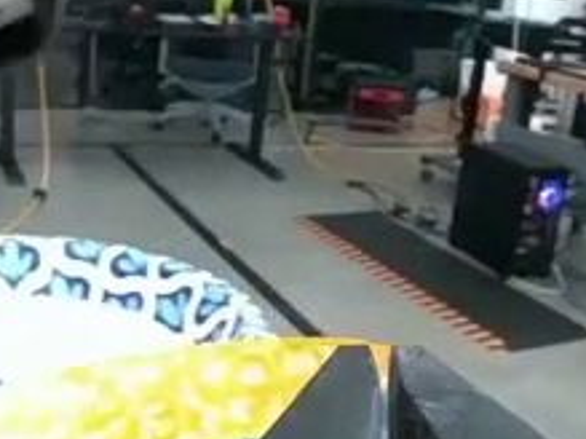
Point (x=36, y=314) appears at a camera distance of 44 centimeters.
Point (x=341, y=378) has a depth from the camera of 9 centimeters.
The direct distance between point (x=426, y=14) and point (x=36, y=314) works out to 516 centimeters.
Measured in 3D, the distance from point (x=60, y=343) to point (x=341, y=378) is 35 centimeters.
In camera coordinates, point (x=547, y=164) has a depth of 346 centimeters.
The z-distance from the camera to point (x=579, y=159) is 350 centimeters.
